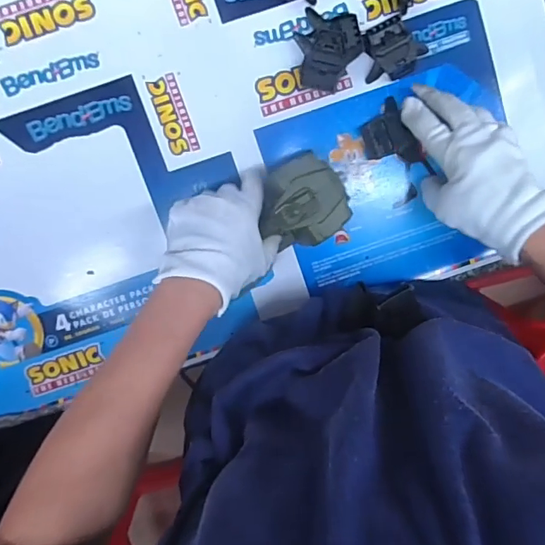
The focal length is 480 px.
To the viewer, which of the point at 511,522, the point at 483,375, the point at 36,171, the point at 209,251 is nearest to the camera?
the point at 511,522

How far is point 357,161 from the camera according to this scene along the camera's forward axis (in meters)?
0.501

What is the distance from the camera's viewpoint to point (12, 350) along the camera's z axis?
21.39 inches

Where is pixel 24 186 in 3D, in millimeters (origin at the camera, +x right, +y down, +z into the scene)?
(-255, -89, 512)

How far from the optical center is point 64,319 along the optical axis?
53.7 centimetres

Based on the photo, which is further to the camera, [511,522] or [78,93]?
[78,93]

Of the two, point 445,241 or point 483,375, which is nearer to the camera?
point 483,375

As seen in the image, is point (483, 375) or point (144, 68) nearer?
point (483, 375)

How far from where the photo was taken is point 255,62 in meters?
0.483

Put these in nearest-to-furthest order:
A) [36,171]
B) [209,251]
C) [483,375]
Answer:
1. [483,375]
2. [209,251]
3. [36,171]

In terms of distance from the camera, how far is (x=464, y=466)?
7.78 inches

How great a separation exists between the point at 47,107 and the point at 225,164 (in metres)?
0.187

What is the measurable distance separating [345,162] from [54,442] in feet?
1.187

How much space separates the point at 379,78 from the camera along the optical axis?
48.1cm

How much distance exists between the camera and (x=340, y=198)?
44.6 cm

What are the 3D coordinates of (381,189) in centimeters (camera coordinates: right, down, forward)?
(11.8, -8.9, 50.6)

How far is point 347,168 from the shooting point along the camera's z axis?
502 mm

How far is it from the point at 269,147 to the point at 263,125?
0.023m

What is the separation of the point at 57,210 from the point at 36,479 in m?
0.283

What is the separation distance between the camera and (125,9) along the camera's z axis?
47.6 cm

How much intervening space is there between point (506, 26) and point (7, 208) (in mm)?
549

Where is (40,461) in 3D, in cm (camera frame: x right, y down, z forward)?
(-15.5, 12.7, 33.7)

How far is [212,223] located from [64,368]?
275mm
